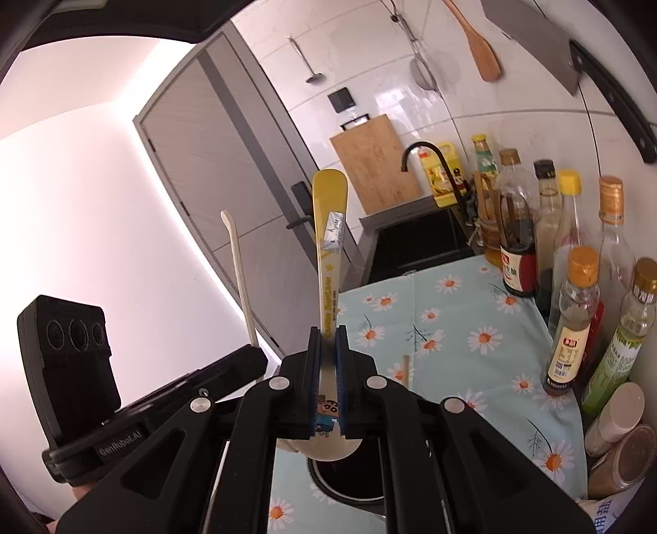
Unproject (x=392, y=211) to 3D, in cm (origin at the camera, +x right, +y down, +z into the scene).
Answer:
(28.0, -25.7, 101.3)

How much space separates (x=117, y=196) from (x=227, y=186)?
702mm

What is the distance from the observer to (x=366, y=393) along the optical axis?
0.07 meters

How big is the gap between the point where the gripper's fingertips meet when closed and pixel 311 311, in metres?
1.41

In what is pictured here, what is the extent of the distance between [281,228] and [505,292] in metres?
1.07

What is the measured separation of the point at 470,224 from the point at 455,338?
0.46 metres

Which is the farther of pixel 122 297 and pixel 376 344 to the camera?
pixel 122 297

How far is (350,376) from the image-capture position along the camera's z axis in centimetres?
8.4

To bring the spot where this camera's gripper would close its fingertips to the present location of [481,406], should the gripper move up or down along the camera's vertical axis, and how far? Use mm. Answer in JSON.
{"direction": "down", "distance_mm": 145}

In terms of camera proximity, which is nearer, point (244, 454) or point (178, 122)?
point (244, 454)

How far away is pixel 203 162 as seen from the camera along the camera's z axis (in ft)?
3.81

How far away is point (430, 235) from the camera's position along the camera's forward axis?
3.117 feet

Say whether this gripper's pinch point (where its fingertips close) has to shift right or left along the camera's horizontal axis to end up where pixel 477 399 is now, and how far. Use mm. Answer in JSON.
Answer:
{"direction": "right", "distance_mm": 210}

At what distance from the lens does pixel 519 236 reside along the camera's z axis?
326 millimetres

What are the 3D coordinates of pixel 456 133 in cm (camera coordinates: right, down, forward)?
(51.1, -54.4, 78.2)

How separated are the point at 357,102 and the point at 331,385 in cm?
102.0

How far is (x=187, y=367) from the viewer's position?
49.41 inches

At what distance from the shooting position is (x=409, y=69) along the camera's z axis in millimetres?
690

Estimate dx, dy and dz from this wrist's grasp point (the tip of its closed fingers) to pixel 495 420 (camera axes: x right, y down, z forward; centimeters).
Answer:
(21.9, 15.5, 10.0)

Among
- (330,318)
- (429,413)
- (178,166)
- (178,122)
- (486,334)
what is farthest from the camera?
(178,166)

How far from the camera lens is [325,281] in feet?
0.38

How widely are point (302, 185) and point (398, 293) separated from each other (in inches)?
28.84

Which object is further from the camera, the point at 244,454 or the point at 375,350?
the point at 375,350

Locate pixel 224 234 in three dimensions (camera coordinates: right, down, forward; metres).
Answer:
(-0.592, -0.220, 1.377)

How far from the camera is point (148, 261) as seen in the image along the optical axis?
3.885 ft

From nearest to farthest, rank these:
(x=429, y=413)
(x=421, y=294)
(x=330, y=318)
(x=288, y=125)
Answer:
(x=429, y=413) → (x=330, y=318) → (x=421, y=294) → (x=288, y=125)

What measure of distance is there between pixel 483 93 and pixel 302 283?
1246mm
